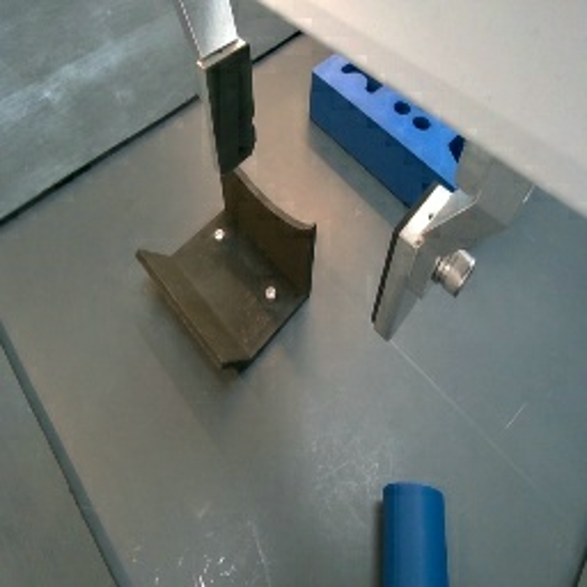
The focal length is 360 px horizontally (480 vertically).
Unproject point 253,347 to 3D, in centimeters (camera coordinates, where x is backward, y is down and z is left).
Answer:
(-31.3, 3.5, 2.9)

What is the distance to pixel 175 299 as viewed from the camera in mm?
298

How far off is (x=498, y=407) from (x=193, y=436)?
25.4 centimetres

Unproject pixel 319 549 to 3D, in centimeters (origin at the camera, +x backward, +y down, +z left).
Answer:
(-25.2, 13.6, -2.3)

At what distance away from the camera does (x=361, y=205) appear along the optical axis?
1.310 ft

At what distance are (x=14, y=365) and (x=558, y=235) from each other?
0.55 metres

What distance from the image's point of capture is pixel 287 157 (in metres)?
0.43

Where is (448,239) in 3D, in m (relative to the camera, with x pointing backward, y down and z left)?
(-0.102, -0.012, -0.046)

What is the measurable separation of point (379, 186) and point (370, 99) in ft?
0.24

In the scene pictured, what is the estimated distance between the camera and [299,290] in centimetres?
33.8

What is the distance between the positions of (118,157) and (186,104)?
0.10m

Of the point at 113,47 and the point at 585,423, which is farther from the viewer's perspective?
the point at 113,47

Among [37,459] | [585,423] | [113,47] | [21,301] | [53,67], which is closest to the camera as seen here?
[37,459]

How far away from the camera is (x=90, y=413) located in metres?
0.29

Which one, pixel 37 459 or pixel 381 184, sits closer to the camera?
pixel 37 459

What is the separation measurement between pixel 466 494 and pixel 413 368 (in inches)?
3.26

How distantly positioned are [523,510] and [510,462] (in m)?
0.03

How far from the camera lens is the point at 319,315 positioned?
1.104 ft

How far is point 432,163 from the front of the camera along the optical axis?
355mm

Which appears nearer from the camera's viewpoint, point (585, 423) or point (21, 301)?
point (585, 423)

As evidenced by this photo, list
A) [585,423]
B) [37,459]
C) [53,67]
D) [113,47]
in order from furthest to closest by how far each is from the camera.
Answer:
[113,47] > [53,67] > [585,423] > [37,459]

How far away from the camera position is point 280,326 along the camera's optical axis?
0.33m

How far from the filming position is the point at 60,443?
0.926ft
